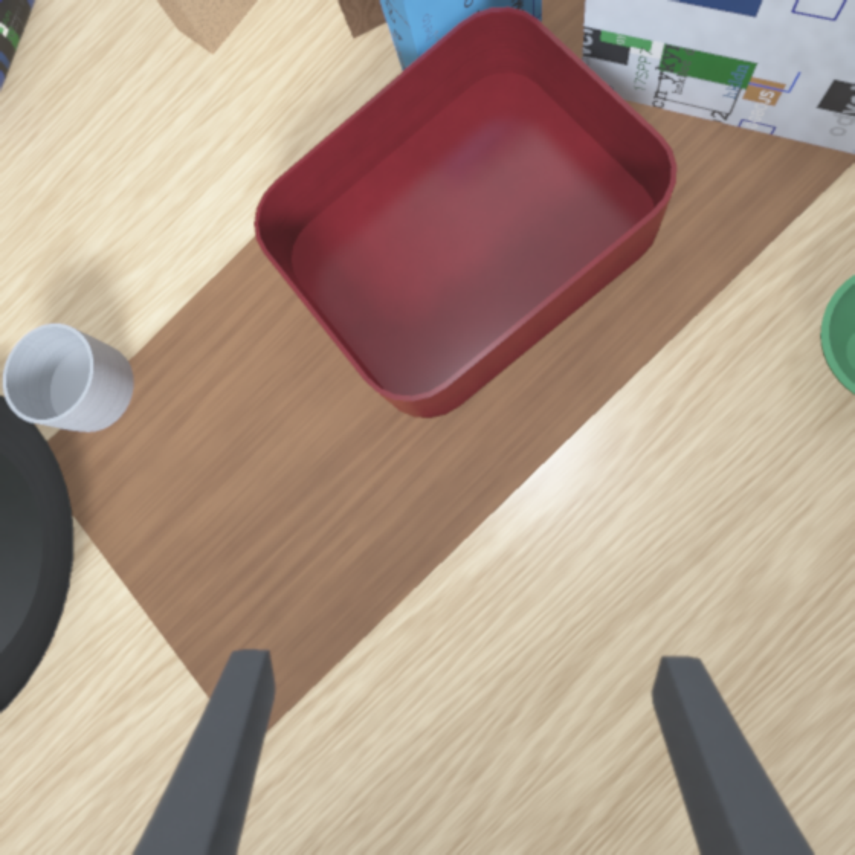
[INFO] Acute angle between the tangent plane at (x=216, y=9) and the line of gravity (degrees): 0
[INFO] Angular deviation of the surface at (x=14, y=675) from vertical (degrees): 65
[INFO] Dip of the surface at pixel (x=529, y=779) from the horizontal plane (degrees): 0
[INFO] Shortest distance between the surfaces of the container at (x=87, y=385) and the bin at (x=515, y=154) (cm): 13
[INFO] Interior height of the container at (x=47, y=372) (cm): 4
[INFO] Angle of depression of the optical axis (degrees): 76
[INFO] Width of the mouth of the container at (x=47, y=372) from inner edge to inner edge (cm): 6
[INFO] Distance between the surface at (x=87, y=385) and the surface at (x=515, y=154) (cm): 32
